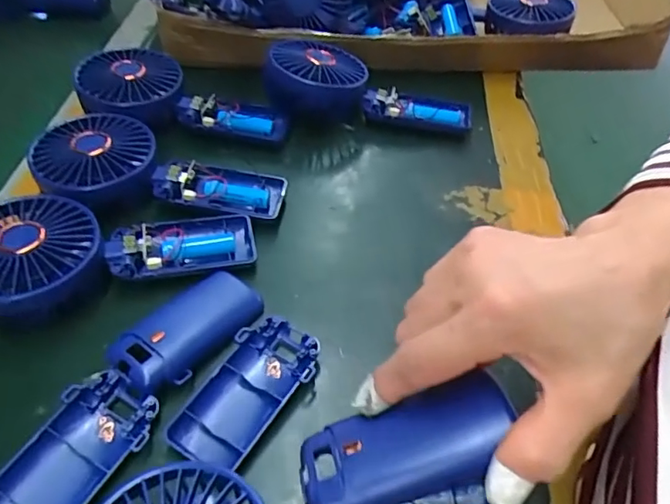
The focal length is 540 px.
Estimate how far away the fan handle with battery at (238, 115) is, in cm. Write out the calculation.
Endpoints: (176, 106), (287, 128)
Actual span ≈ 9.8 cm
Apparent span = √((287 − 176)² + (128 − 106)²) = 113 px
Depth = focal length × actual span / apparent span = 540 × 9.8 / 113 = 46.8 cm
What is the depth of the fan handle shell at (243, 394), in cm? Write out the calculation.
Endpoints: (289, 323), (188, 459)
Actual span ≈ 9.5 cm
Apparent span = √((289 − 188)² + (459 − 323)²) = 169 px
Depth = focal length × actual span / apparent span = 540 × 9.5 / 169 = 30.4 cm
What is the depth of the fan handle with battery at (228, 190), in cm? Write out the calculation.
Endpoints: (151, 177), (284, 202)
Actual span ≈ 10.1 cm
Apparent span = √((284 − 151)² + (202 − 177)²) = 135 px
Depth = focal length × actual span / apparent span = 540 × 10.1 / 135 = 40.4 cm
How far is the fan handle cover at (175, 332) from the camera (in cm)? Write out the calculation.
Endpoints: (129, 380), (242, 281)
Actual span ≈ 9.0 cm
Apparent span = √((242 − 129)² + (380 − 281)²) = 150 px
Depth = focal length × actual span / apparent span = 540 × 9.0 / 150 = 32.4 cm
